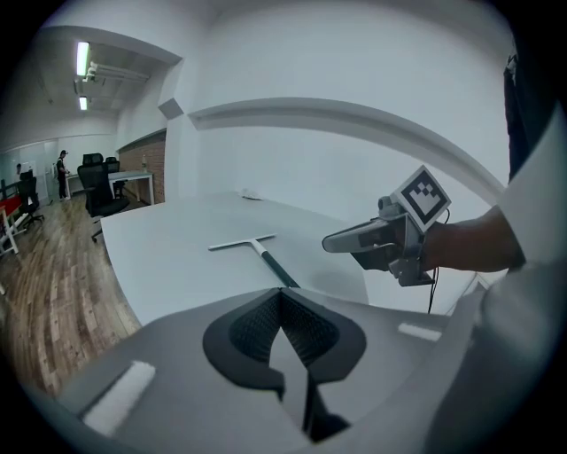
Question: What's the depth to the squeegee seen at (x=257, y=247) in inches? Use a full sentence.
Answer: The depth of the squeegee seen at (x=257, y=247) is 14.9 inches.

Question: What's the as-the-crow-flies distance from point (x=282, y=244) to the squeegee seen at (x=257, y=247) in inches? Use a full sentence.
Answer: The distance separating point (x=282, y=244) and the squeegee seen at (x=257, y=247) is roughly 4.6 inches.

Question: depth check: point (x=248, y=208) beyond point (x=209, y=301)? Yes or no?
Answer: yes

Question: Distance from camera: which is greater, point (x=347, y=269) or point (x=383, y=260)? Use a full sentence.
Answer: Measured from the camera, the farther of point (x=347, y=269) and point (x=383, y=260) is point (x=347, y=269).

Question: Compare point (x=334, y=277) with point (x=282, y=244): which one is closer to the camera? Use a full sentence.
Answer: In this photo, of point (x=334, y=277) and point (x=282, y=244), the one closer to the camera is point (x=334, y=277).

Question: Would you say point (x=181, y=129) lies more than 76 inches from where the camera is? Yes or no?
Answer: no

